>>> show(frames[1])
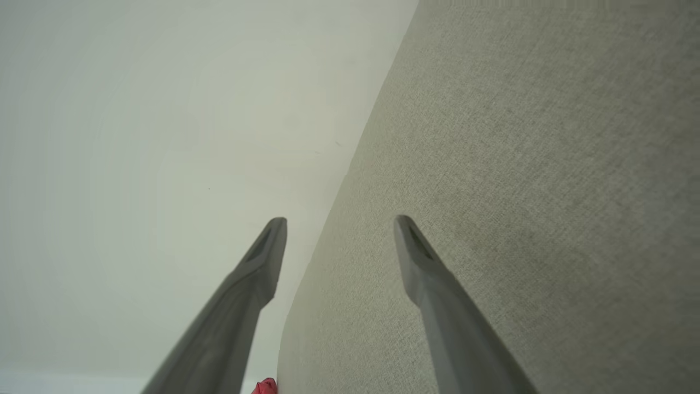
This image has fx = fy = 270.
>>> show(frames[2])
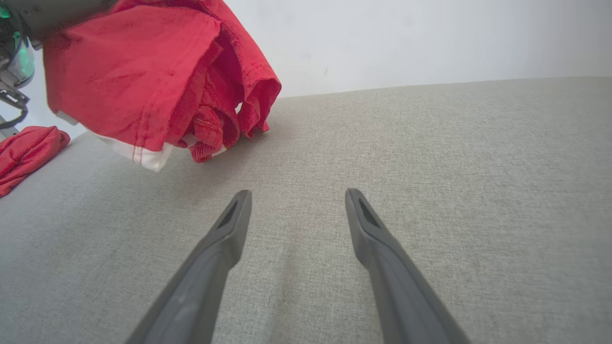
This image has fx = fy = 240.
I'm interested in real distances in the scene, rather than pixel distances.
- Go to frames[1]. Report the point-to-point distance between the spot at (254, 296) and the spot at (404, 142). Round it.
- 0.23 m
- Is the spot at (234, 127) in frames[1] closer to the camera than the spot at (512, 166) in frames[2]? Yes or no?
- No
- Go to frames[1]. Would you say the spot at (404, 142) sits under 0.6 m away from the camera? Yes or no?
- Yes
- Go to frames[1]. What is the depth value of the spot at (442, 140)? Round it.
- 0.21 m
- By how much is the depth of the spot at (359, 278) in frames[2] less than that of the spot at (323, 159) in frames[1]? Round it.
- 0.46 m
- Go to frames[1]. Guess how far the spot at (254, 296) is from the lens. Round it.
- 0.08 m
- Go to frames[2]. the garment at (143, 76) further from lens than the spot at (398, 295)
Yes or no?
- Yes
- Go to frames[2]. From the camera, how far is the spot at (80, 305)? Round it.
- 0.17 m
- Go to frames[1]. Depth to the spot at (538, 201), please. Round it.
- 0.13 m
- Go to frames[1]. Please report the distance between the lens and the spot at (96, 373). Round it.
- 1.03 m
